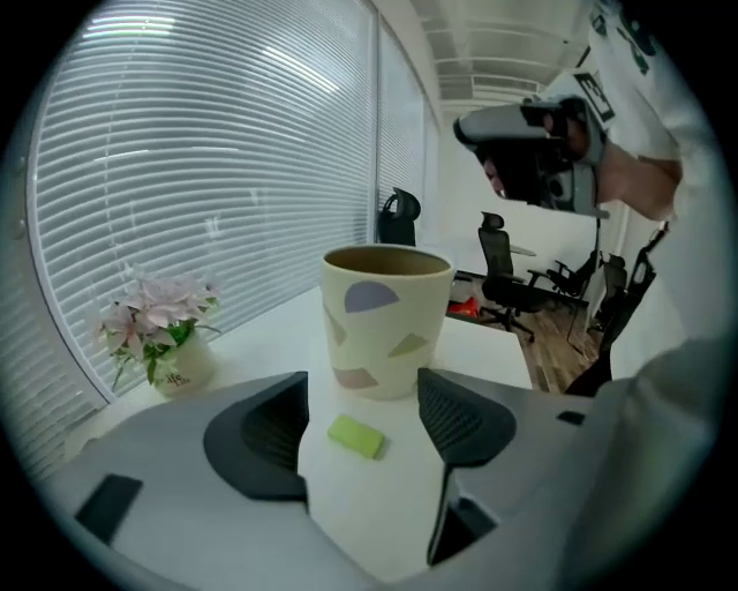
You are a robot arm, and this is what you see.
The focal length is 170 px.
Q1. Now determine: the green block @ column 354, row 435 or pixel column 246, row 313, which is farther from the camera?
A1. Pixel column 246, row 313.

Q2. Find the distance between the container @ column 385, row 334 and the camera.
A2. 17.8 cm.

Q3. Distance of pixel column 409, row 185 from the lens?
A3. 119.6 cm.

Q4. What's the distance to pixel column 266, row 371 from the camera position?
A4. 26.0 cm.

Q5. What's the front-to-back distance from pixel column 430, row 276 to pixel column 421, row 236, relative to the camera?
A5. 145.3 cm.

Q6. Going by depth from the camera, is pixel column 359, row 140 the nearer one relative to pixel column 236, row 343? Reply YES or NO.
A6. NO.

